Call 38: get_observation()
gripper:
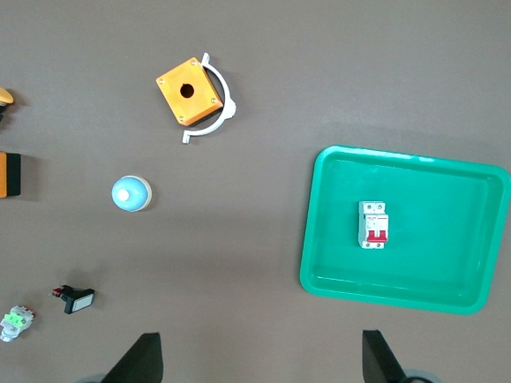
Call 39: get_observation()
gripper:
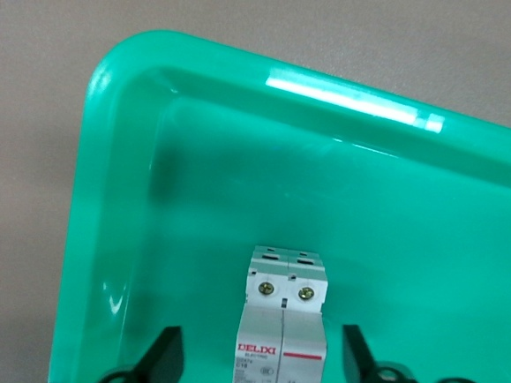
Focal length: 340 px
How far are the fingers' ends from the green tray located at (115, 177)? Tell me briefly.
Roughly 4.0 in.
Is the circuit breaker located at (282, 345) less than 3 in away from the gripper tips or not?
yes
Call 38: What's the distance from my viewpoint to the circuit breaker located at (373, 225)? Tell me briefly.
21.4 in, roughly.
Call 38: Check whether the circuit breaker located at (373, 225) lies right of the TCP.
yes
